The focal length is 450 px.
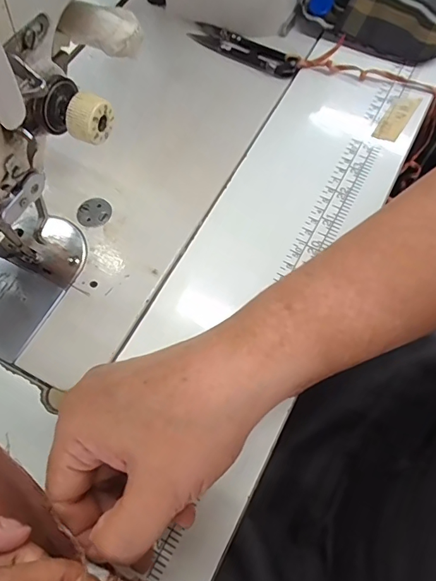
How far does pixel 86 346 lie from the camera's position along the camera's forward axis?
28.0 cm

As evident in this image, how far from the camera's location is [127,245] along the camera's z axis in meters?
0.31

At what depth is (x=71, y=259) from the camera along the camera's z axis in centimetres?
30.5

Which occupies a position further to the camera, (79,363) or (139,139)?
(139,139)

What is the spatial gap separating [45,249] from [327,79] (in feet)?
0.85

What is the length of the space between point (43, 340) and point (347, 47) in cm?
33.6

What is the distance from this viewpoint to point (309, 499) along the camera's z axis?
0.41 m

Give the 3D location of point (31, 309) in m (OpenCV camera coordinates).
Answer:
(-0.121, 0.012, 0.292)

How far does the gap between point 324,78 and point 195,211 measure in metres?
0.17

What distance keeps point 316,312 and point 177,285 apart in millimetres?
132

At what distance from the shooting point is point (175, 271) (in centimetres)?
30.6

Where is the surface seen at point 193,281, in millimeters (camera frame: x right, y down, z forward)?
(-17, -6, 310)

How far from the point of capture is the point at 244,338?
7.53 inches

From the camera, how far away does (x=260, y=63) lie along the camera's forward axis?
0.37 metres

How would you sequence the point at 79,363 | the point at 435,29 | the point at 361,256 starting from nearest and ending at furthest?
the point at 361,256 → the point at 79,363 → the point at 435,29

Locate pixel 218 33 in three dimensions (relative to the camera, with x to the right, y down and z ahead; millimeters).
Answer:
(0, -224, 392)

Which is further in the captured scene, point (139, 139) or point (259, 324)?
point (139, 139)

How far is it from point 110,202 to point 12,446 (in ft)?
0.56

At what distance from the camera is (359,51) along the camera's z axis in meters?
0.37

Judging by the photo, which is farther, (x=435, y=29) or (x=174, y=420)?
(x=435, y=29)

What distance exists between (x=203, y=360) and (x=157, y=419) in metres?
0.03

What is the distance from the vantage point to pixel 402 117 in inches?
13.83

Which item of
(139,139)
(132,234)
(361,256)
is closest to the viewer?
(361,256)
